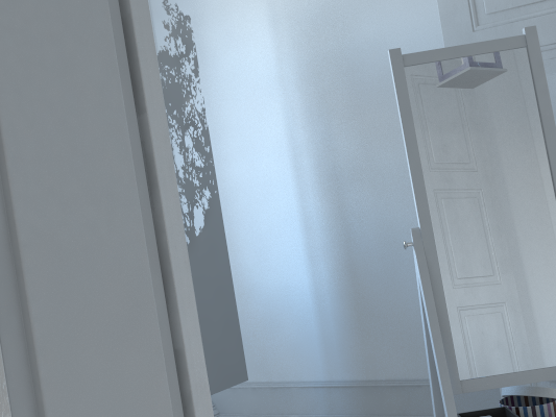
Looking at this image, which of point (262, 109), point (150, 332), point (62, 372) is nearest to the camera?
point (62, 372)

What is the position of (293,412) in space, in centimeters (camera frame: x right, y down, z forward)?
(8, 100, 455)

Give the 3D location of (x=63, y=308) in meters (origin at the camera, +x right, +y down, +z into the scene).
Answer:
(-0.26, 0.12, 1.09)

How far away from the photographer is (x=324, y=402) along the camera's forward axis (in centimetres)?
445

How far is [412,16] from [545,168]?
1239 millimetres

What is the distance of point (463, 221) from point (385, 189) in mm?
1159

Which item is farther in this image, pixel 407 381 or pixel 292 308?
pixel 292 308

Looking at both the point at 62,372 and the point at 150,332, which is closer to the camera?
the point at 62,372

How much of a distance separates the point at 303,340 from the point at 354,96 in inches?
47.4

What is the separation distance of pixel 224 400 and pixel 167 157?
3.67m

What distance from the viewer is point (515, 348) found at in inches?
118

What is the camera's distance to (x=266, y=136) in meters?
4.52

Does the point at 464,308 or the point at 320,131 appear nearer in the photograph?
the point at 464,308

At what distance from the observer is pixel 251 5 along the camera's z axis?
14.8ft

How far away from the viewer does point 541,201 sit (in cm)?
304

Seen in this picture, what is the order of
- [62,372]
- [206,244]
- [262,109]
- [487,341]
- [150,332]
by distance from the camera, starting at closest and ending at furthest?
1. [62,372]
2. [150,332]
3. [487,341]
4. [206,244]
5. [262,109]

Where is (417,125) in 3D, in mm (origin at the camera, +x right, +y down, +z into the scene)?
(458, -273, 3067)

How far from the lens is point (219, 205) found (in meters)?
4.26

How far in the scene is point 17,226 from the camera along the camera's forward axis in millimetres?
1053

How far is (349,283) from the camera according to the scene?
4.33 m

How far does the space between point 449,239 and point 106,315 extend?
2.03 meters

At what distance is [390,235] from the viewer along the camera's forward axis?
419 cm

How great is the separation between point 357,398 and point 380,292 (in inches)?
20.6
